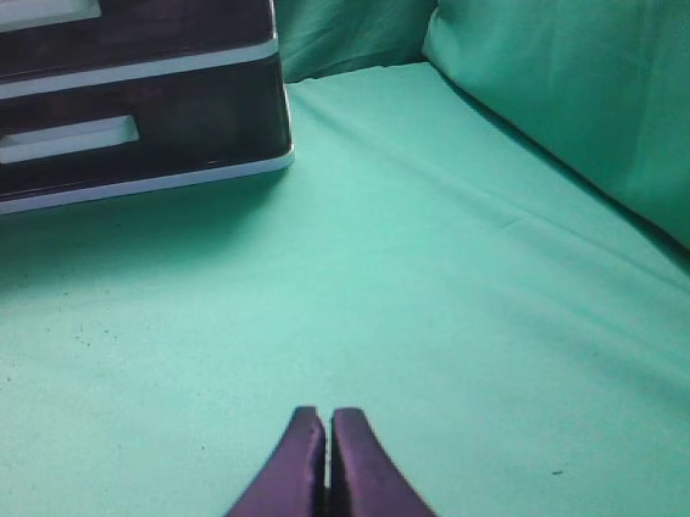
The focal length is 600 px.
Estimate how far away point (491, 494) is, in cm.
25.3
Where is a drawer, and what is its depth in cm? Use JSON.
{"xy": [221, 116], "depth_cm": 46.3}
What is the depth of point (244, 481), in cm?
27.2
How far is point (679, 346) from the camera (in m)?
0.300
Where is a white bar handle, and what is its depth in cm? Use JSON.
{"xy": [48, 143], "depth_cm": 43.6}
